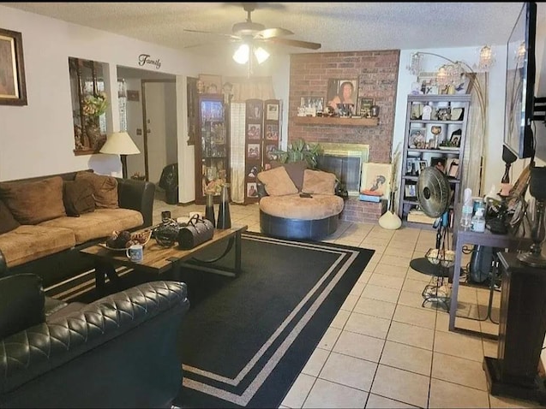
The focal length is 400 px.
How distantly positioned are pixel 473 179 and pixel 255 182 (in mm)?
3006

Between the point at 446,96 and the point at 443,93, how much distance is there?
118 mm

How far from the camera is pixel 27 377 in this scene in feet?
4.27

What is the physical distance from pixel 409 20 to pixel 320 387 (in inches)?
122

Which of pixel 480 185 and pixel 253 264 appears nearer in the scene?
pixel 253 264

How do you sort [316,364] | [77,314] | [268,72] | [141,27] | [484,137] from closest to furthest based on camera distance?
[77,314], [316,364], [141,27], [484,137], [268,72]

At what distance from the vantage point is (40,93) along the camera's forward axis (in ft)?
12.4

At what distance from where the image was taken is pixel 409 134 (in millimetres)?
5166

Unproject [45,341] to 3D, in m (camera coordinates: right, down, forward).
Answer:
(-0.78, 0.47, 1.37)

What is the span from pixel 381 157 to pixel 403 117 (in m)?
0.59

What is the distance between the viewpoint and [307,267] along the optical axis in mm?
3725

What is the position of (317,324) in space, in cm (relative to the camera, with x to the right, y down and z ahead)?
(30, 82, 272)

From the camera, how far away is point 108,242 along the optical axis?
2.82 m

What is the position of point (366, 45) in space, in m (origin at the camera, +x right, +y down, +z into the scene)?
(1.14, -1.94, 4.90)

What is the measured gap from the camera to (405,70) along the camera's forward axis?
17.0 feet

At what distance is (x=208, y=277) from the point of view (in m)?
3.41

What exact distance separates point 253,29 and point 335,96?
8.64 ft

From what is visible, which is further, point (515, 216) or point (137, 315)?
point (515, 216)

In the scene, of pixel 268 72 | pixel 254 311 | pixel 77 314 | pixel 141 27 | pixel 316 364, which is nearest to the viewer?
pixel 77 314

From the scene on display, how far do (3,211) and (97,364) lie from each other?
2.32 metres

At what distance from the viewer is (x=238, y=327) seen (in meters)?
2.64

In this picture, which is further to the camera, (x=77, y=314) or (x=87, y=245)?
(x=87, y=245)

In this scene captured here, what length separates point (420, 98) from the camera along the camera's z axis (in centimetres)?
496
